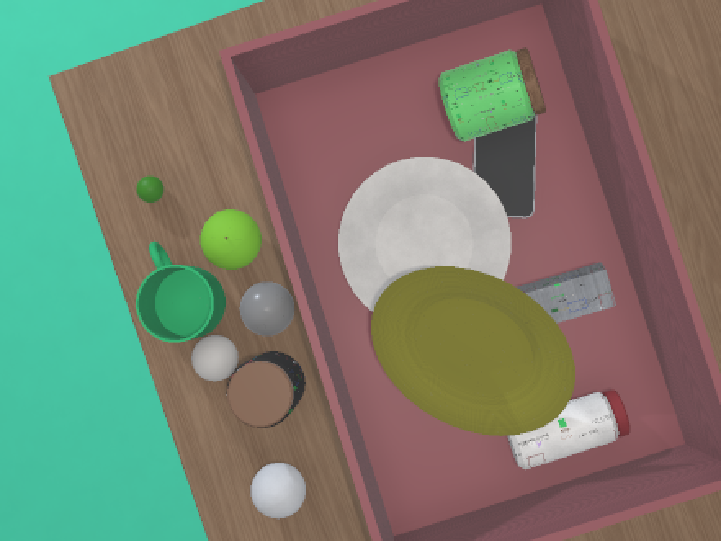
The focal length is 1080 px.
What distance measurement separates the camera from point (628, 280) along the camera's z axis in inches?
52.92

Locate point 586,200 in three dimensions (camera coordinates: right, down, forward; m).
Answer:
(0.284, -0.088, 1.347)

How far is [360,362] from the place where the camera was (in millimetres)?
1350

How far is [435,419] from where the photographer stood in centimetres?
134.6

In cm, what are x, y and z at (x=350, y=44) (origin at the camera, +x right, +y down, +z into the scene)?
(-1.1, -26.4, 125.7)

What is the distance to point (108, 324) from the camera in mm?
2064

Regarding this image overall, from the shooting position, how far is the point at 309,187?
1.356 metres

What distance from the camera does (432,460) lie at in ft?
4.415

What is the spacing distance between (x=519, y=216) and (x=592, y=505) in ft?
1.201

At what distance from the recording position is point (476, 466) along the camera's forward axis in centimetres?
134.4

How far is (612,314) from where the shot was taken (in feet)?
4.409
